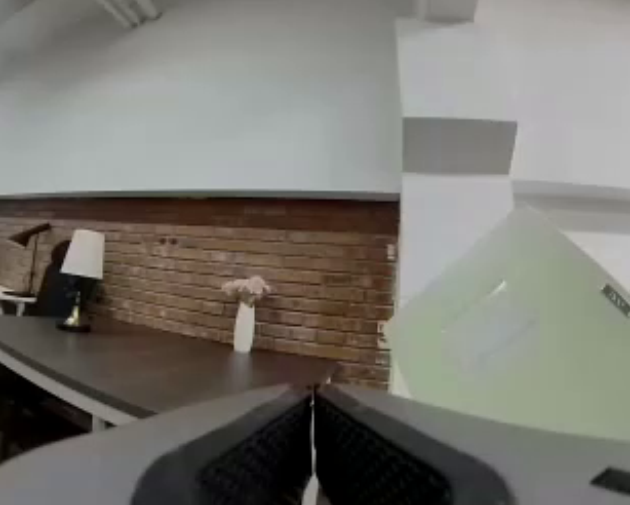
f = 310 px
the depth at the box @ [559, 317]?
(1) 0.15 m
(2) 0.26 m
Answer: 2
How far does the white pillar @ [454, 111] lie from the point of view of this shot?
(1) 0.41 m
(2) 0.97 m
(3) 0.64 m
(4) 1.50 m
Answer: 2
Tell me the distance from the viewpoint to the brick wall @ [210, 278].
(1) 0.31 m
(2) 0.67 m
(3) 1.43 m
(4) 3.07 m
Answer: 3
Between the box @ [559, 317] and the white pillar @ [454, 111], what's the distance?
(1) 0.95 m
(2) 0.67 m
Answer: 1
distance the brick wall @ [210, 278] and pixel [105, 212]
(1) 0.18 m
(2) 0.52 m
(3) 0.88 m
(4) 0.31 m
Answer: 3
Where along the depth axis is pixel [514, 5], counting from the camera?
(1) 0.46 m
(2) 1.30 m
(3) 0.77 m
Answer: 2
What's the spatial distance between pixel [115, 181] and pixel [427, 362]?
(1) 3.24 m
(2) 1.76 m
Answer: 2
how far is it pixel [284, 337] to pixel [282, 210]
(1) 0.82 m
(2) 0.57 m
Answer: 2
